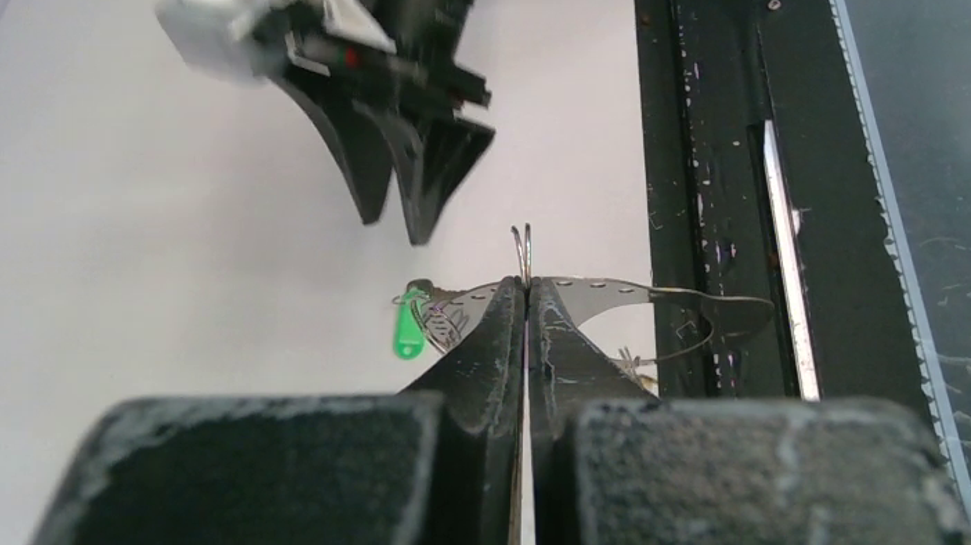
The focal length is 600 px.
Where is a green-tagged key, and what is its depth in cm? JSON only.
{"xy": [411, 338], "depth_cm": 41.8}
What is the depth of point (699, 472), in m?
0.03
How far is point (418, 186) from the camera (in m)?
0.32
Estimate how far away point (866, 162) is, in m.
0.41
